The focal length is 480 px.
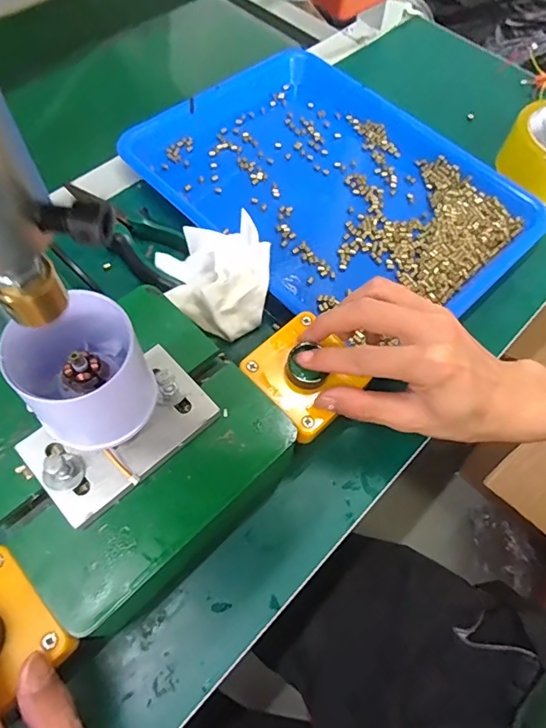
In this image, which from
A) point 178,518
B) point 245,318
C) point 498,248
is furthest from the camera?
point 498,248

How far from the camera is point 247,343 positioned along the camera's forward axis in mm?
392

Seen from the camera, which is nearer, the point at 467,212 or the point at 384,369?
the point at 384,369

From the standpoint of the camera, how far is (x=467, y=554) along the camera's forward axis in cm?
103.2

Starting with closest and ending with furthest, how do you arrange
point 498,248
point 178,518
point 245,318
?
point 178,518 → point 245,318 → point 498,248

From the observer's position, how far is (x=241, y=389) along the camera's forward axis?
0.305m

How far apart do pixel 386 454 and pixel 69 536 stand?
0.697ft

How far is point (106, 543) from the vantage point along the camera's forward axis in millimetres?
258

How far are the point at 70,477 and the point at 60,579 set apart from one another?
5.1cm

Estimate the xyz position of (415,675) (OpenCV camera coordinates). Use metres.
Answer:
(0.120, 0.263, 0.406)

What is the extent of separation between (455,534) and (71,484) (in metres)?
1.007

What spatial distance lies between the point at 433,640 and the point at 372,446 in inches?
7.80

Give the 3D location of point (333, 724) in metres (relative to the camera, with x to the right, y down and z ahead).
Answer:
(0.054, 0.323, 0.430)

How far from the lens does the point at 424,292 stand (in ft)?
1.346

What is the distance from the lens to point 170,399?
287 millimetres

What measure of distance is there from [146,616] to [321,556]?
115mm

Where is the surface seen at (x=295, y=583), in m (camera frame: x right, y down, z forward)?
(0.014, 0.141, 0.310)

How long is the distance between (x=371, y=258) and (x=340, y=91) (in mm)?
211

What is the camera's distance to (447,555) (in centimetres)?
106.2

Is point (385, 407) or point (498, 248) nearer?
point (385, 407)

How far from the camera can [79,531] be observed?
0.846 ft

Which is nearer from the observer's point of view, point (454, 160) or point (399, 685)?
point (399, 685)

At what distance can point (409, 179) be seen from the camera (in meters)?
0.471
